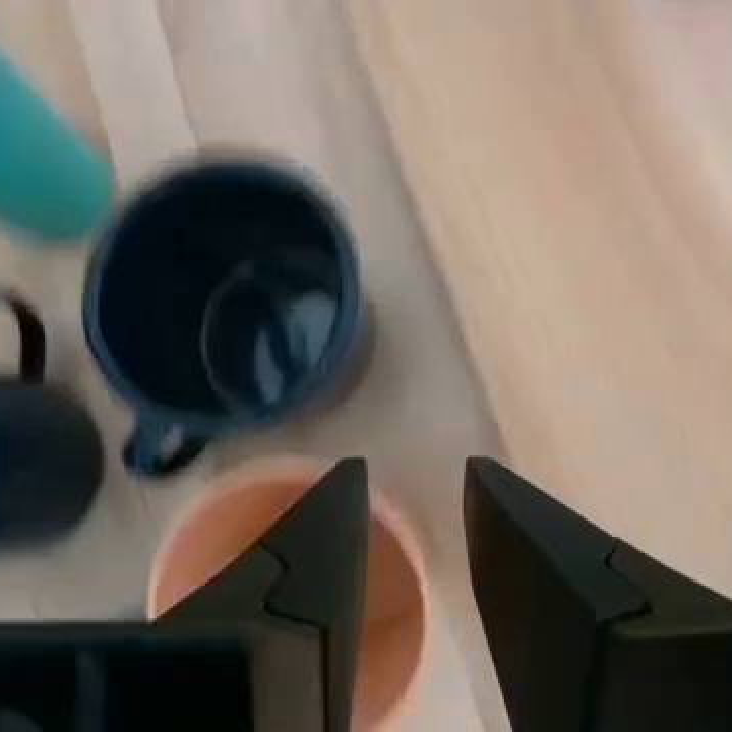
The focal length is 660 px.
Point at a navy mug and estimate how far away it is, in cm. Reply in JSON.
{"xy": [226, 308], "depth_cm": 32.0}
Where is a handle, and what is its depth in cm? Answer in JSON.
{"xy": [161, 448], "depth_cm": 25.2}
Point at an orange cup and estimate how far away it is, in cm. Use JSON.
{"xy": [261, 489], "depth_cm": 18.1}
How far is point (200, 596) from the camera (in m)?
0.062
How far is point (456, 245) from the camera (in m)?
0.266
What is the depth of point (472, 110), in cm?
27.3
